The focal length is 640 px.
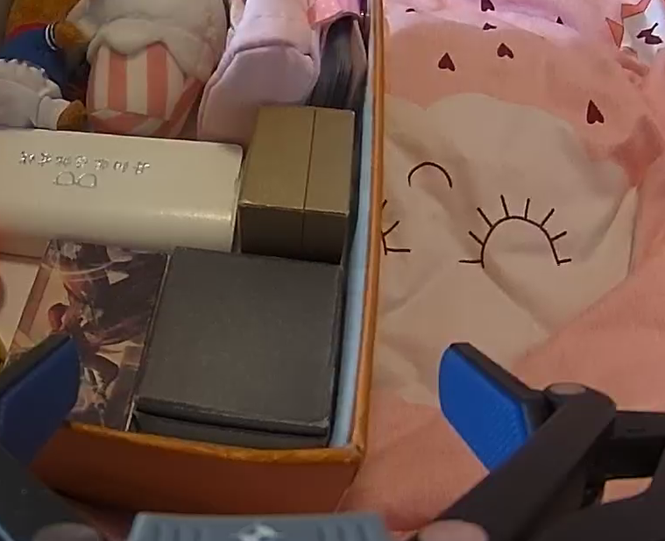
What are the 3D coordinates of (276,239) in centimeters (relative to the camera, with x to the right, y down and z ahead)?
(-2.3, -1.2, 26.8)

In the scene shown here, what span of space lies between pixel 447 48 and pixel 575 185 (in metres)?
0.11

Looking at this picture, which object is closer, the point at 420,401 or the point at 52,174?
the point at 420,401

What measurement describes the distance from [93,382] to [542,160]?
0.24 meters

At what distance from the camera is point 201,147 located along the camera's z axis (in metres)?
0.30

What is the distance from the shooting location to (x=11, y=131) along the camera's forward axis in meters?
0.30

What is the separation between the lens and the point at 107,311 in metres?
0.26

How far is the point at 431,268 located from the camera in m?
0.32

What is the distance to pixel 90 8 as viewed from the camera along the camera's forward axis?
0.998 ft

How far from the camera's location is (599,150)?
329 millimetres

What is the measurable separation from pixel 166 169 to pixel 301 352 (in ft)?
0.36

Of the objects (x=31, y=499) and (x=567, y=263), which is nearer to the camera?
(x=31, y=499)

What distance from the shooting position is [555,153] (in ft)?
1.08

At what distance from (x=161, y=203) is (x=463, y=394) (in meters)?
0.20

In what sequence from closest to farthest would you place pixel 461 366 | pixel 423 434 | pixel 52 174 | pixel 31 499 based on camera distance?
pixel 31 499 → pixel 461 366 → pixel 423 434 → pixel 52 174

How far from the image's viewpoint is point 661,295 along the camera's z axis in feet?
0.99

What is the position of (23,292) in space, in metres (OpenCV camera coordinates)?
(-0.140, 0.012, 0.277)

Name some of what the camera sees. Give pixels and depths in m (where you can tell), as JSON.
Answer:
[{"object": "duvet", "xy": [623, 41], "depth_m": 0.396}, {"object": "orange box", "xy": [184, 466]}]
